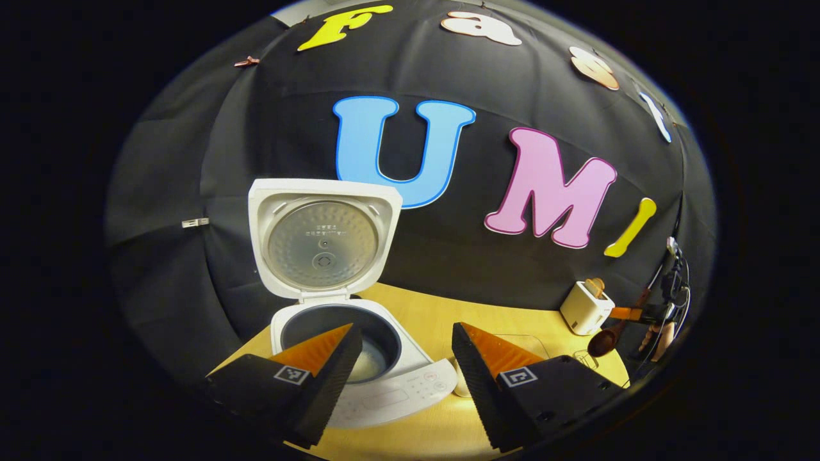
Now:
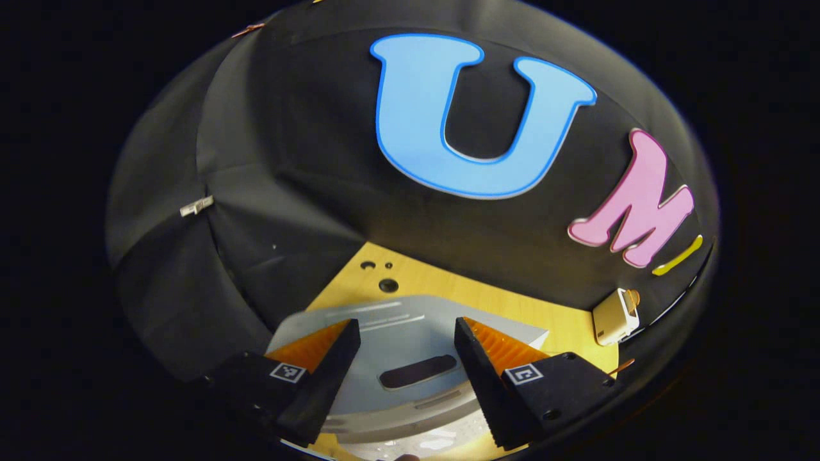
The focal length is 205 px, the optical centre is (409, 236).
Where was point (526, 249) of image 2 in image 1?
[461, 250]
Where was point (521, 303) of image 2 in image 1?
[481, 310]
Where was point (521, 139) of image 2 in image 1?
[426, 161]
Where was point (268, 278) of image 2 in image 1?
[247, 299]
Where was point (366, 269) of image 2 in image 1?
hidden
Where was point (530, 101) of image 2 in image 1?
[428, 133]
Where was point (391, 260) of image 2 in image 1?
hidden
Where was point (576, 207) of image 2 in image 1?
[485, 203]
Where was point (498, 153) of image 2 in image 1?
[413, 173]
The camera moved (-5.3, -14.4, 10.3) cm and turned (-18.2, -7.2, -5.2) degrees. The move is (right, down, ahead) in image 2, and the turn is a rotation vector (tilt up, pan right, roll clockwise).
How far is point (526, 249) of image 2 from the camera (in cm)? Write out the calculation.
Match in image 1: (461, 250)
Lens distortion: too large to triangulate
Depth by eye ≈ 40.9 cm
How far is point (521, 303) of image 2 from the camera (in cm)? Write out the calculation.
Match in image 1: (481, 310)
Lens distortion: too large to triangulate
Depth by eye ≈ 57.2 cm
